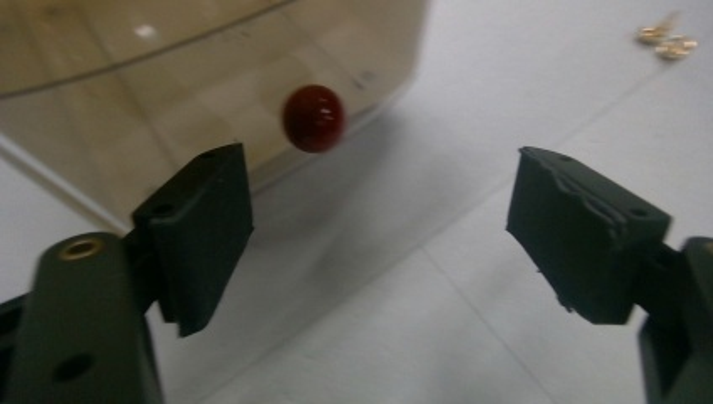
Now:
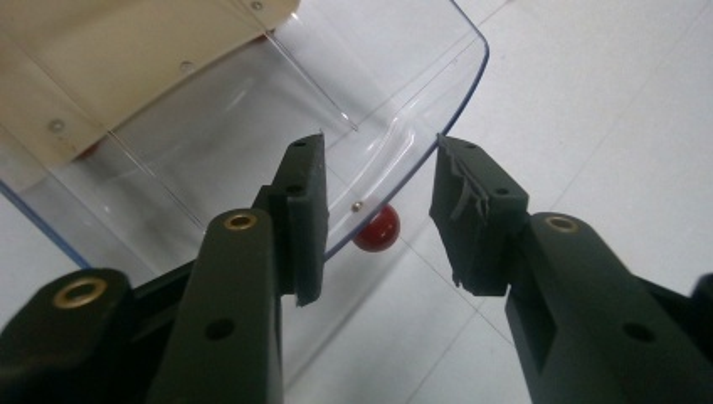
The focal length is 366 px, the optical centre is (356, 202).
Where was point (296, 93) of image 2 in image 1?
[401, 168]
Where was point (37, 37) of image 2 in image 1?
[158, 106]
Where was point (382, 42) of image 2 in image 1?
[502, 115]
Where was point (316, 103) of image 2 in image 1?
[423, 181]
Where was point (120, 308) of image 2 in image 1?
on the gripper
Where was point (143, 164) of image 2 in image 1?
hidden
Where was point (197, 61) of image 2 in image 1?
hidden
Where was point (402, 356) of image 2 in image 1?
out of view
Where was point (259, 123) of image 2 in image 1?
[357, 200]
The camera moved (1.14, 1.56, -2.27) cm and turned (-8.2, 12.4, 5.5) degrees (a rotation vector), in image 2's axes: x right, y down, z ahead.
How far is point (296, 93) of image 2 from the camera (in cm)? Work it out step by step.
Same point in image 1: (401, 168)
Lens distortion: small
With the camera's turn undone = (401, 168) rotated by (8.2, -12.4, -5.5) degrees = (315, 114)
Disparity in y = 114 - 93 = 21 px
Pixels from centre = 114 - 202 = -88 px
Depth = (focal length × move down - pixels from centre × move ahead) / disparity = (366 × 1.56 - (-88) × (-2.27)) / 21 = (570.96 - 199.76) / 21 = 371.2 / 21 = 17.7 cm
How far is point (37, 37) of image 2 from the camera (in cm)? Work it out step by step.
Same point in image 1: (158, 106)
Lens distortion: small
With the camera's turn undone = (158, 106) rotated by (8.2, -12.4, -5.5) degrees = (11, 54)
Disparity in x = 11 - 37 = -26 px
Pixels from centre = 11 - 356 = -345 px
Depth = (focal length × move right - pixels from centre × move ahead) / disparity = (366 × 1.14 - (-345) × (-2.27)) / (-26) = (417.24 - 783.15) / (-26) = -365.91 / (-26) = 14.1 cm
